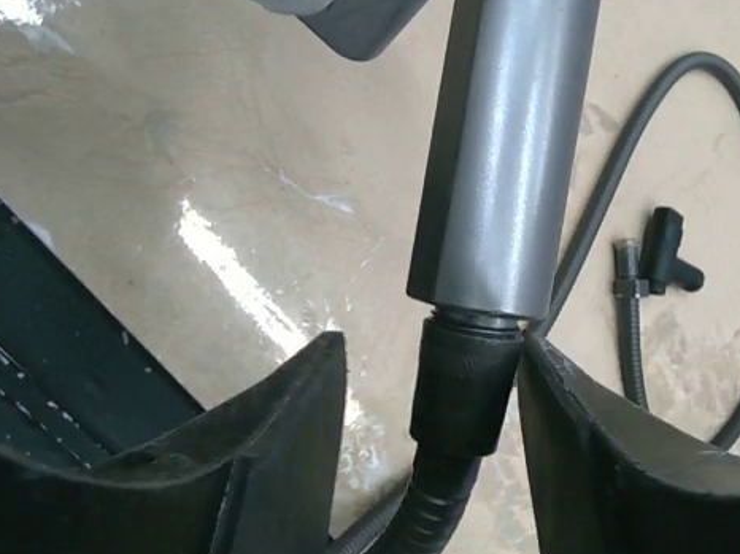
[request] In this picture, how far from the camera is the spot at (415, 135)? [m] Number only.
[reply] 0.363
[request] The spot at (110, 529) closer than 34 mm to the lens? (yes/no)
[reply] No
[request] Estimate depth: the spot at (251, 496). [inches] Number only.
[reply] 2.9
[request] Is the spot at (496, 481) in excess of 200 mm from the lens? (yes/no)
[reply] Yes
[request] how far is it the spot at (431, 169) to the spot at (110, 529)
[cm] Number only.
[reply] 10.0
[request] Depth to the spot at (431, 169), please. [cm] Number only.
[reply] 13.4
